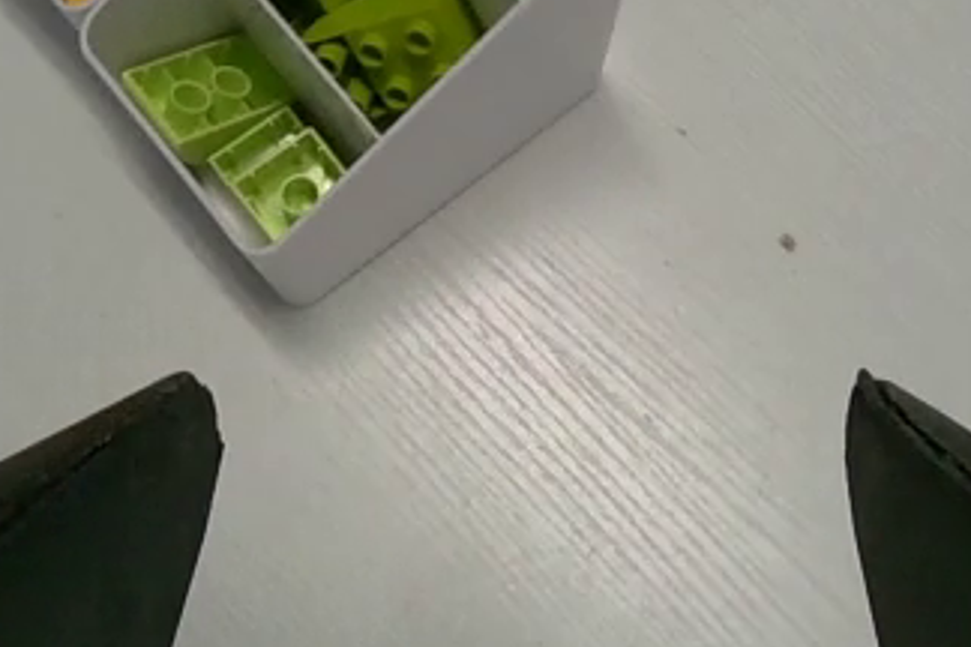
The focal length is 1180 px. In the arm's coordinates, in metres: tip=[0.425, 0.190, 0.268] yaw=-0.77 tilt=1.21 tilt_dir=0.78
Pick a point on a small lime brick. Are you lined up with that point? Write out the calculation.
Small lime brick: at (202, 94)
Going straight down, the gripper lands at: (510, 563)
Offset right in the image ~ -0.105 m
Offset up in the image ~ 0.143 m
Image right, in the arm's axes = (cos(yaw), sin(yaw)) = (cos(-0.77), sin(-0.77)) = (0.718, -0.696)
Image up, in the arm's axes = (-sin(yaw), cos(yaw)) = (0.696, 0.718)
Move = offset right * image right + offset up * image up = -0.105 * (0.718, -0.696) + 0.143 * (0.696, 0.718) = (0.024, 0.176) m
Target = tip + move = (0.425, 0.190) + (0.024, 0.176) = (0.449, 0.366) m
Distance to move = sqrt(0.024**2 + 0.176**2) = 0.178 m
Lined up (within 0.02 m)? 0.178 >= 0.02, so no
